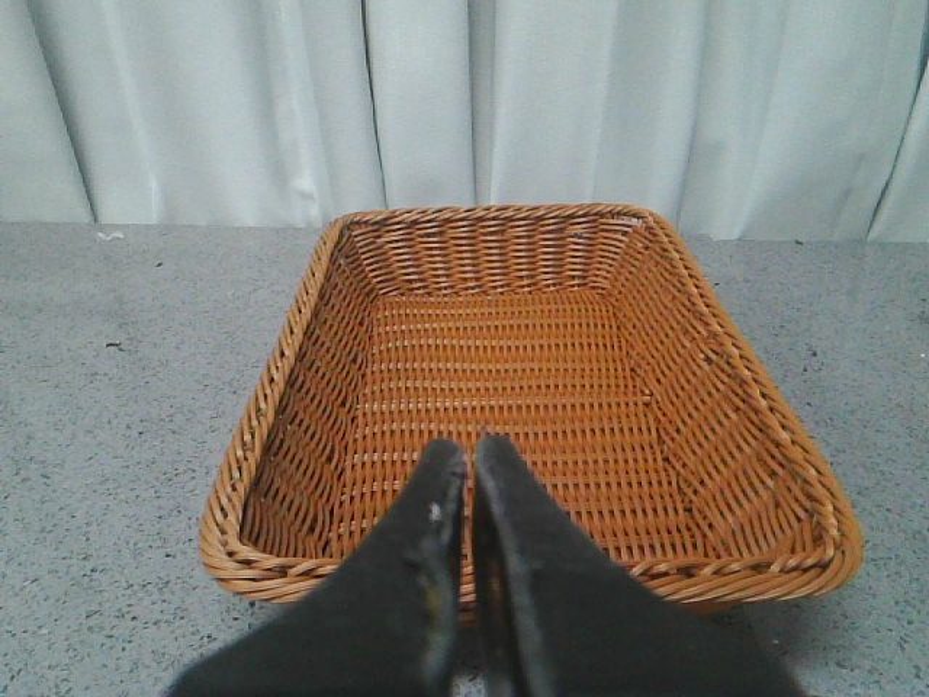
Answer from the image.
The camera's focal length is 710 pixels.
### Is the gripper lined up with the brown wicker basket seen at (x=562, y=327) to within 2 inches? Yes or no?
no

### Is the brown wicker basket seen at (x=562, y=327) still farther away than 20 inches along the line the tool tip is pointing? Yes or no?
no

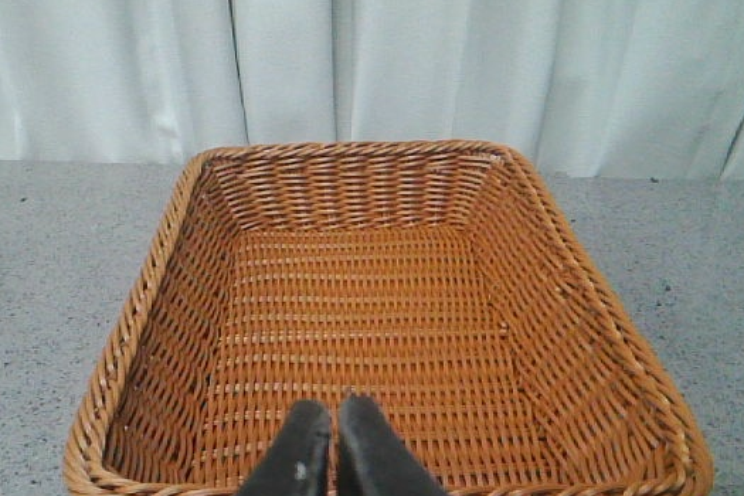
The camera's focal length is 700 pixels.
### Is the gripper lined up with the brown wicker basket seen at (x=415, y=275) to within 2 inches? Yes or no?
no

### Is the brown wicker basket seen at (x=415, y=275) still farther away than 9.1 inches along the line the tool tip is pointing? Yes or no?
yes

